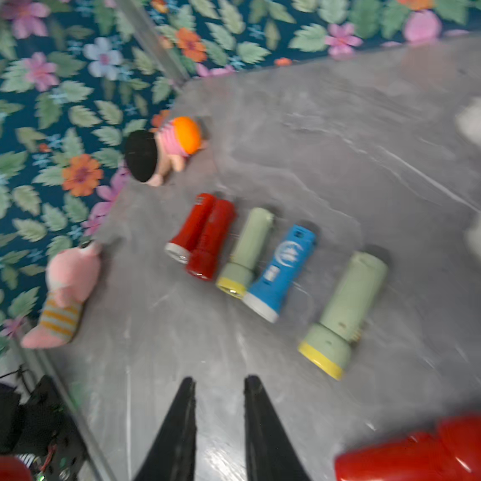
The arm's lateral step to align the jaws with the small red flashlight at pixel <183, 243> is 4.8 cm to the left.
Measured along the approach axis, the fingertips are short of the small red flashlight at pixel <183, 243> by 33.6 cm.
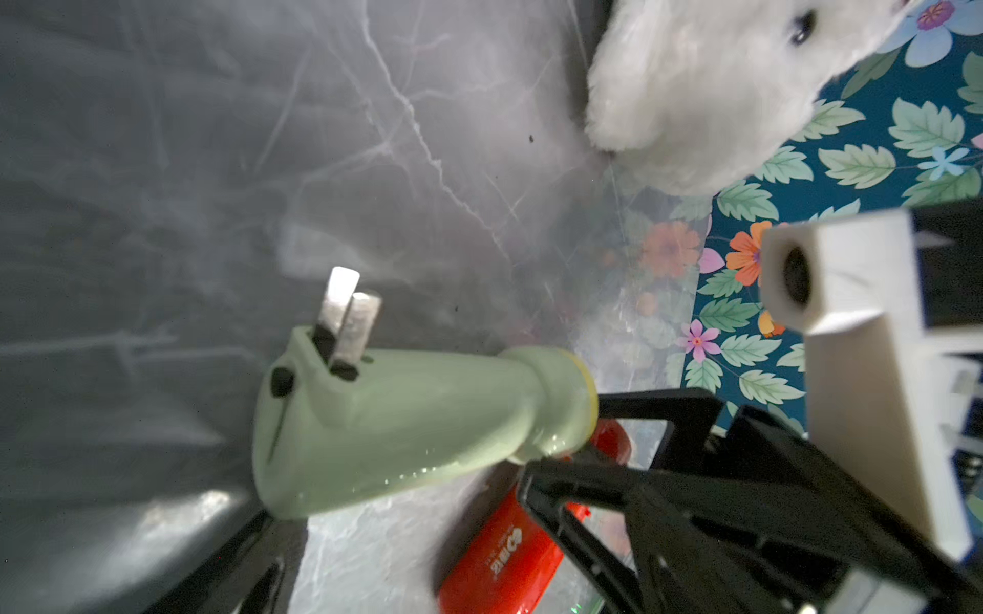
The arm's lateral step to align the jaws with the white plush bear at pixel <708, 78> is 9.7 cm to the right.
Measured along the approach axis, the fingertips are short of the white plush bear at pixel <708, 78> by 10.5 cm.
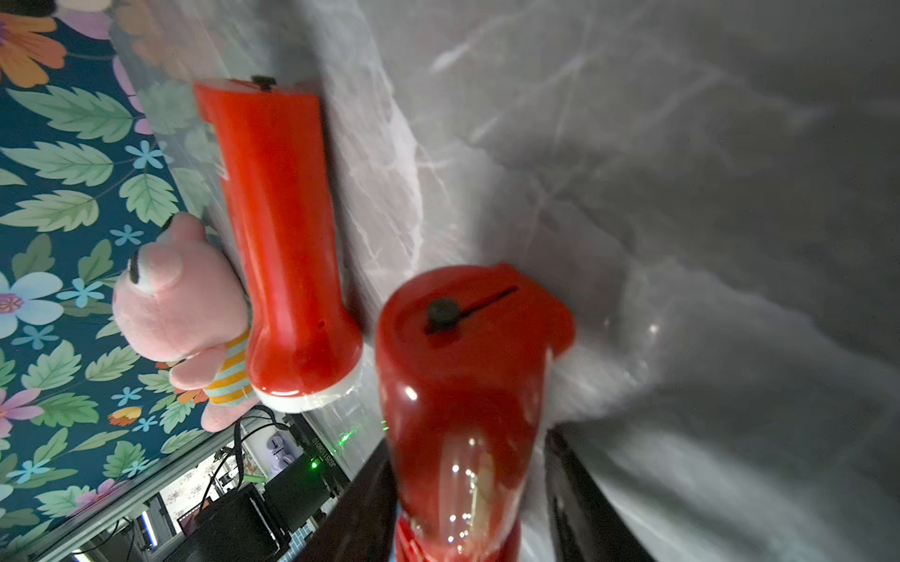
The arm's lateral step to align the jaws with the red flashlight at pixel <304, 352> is 6.5 cm to the left.
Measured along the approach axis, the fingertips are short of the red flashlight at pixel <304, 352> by 3.6 cm.
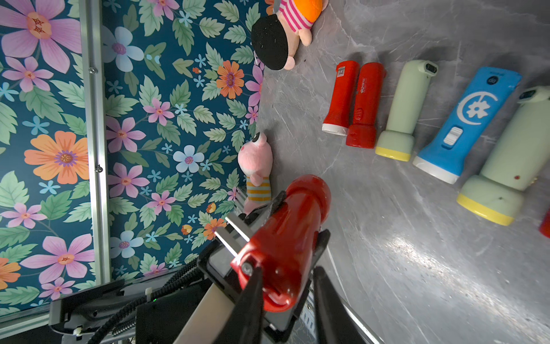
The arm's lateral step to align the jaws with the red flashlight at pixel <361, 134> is 11.7 cm to the right.
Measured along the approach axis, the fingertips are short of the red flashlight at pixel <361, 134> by 22.3 cm.
